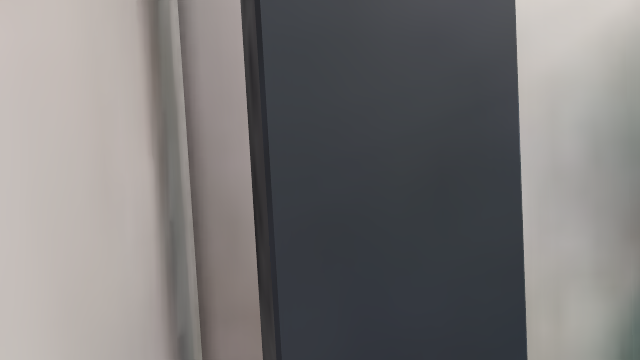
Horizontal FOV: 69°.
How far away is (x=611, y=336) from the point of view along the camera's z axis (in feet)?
4.350

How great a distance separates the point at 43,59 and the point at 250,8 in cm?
33.0

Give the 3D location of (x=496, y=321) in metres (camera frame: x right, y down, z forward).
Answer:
(0.192, 0.154, 0.505)

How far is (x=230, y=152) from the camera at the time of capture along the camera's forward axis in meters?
1.080

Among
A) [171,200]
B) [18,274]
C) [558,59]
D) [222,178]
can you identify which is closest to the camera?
[18,274]

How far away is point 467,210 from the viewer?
0.492 m

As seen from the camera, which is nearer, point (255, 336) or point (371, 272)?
point (371, 272)

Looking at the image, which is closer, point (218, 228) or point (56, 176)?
point (56, 176)

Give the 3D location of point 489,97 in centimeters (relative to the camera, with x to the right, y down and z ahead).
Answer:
(18.0, -8.8, 49.3)

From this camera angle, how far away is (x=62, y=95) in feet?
0.688

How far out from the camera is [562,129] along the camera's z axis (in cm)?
126.7

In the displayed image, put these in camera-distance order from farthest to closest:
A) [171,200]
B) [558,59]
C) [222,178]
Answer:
[558,59], [222,178], [171,200]

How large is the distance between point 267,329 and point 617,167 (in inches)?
47.24

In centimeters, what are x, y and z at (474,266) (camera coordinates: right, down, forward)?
(16.5, 9.2, 49.7)

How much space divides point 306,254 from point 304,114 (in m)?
0.137

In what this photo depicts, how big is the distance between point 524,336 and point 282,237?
11.55 inches

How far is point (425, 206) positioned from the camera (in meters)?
0.482

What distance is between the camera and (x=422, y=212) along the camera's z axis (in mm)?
482

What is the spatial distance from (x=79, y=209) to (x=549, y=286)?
1.320m

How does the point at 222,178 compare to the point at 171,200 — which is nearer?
the point at 171,200

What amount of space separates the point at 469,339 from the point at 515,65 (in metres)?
0.298

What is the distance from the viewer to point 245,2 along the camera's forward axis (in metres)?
0.549

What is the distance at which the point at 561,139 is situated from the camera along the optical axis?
4.159 ft
